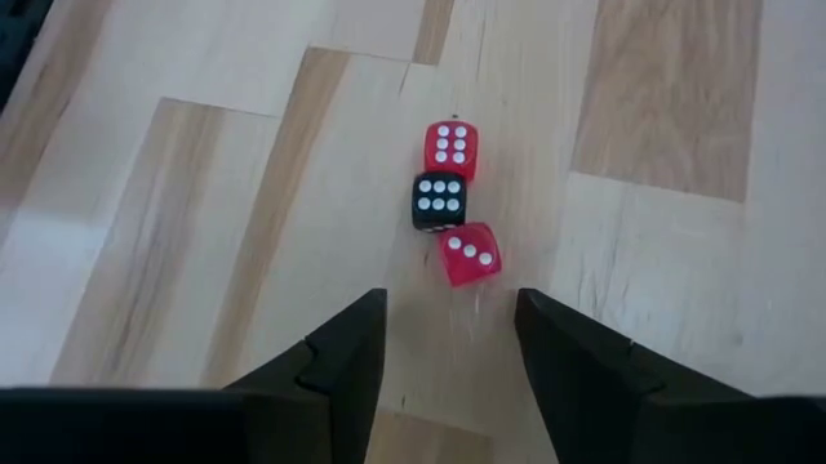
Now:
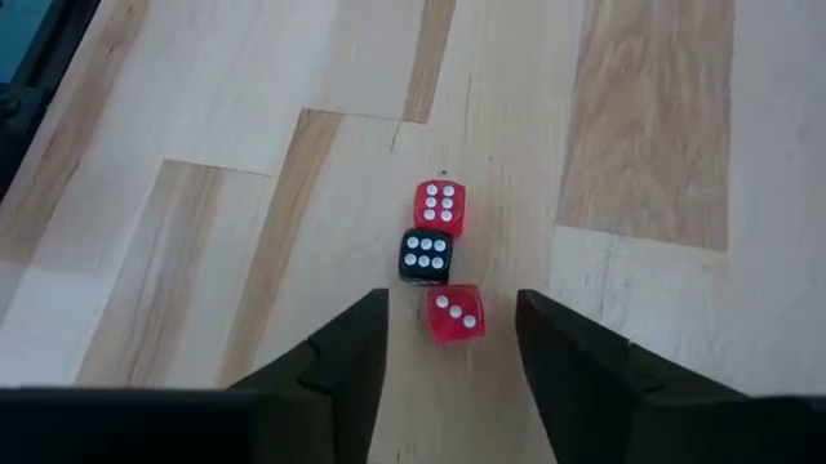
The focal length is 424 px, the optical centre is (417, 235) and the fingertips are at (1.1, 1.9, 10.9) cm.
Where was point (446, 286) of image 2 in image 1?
[461, 227]
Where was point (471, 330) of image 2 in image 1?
[487, 267]
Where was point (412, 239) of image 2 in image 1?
[424, 182]
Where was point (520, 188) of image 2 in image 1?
[535, 133]
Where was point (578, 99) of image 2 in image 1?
[599, 40]
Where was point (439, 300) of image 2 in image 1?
[451, 242]
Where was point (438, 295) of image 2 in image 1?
[450, 237]
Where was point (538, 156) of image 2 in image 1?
[554, 100]
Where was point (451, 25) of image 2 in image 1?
out of view
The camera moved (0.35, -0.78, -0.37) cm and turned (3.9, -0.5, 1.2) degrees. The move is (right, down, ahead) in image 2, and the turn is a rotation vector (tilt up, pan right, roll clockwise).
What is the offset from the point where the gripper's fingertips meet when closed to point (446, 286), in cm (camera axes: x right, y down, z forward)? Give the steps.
Same point in image 1: (461, 227)
Lens distortion: small
Corrected for the turn = (461, 227) rotated by (-3.9, 0.5, -1.2) degrees = (465, 255)
Shift in y = 255 - 286 = -31 px
Pixels from centre = 255 - 235 = 20 px
Depth = (focal length × move down - pixels from centre × move ahead) / shift = (424 × (-0.78) - 20 × (-0.37)) / (-31) = (-330.72 - (-7.4)) / (-31) = -323.32 / (-31) = 10.4 cm
Right of the camera = (x - centre x) × depth / focal length = (446 - 417) × 10.4 / 424 = 0.7 cm
Down from the camera = (y - centre y) × depth / focal length = (286 - 235) × 10.4 / 424 = 1.3 cm
Offset = (right, down, depth) - fingertips = (0.7, 1.3, 10.4) - (1.1, 1.9, 10.9) = (-0.4, -0.6, -0.5) cm
Is that point where the fingertips would close? yes
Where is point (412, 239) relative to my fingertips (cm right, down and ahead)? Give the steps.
Same point in image 1: (424, 182)
Lens distortion: small
Corrected for the turn = (424, 182) rotated by (-3.9, 0.5, -1.2) degrees = (427, 211)
Shift in y = 211 - 239 = -28 px
Pixels from centre = 211 - 235 = -24 px
Depth = (focal length × move down - pixels from centre × move ahead) / shift = (424 × (-0.78) - (-24) × (-0.37)) / (-28) = (-330.72 - 8.88) / (-28) = -339.6 / (-28) = 12.1 cm
Right of the camera = (x - centre x) × depth / focal length = (412 - 417) × 12.1 / 424 = -0.1 cm
Down from the camera = (y - centre y) × depth / focal length = (239 - 235) × 12.1 / 424 = 0.1 cm
Offset = (right, down, depth) - fingertips = (-0.1, 0.1, 12.1) - (1.1, 1.9, 10.9) = (-1.2, -1.8, 1.2) cm
Is that point where the fingertips would close? no
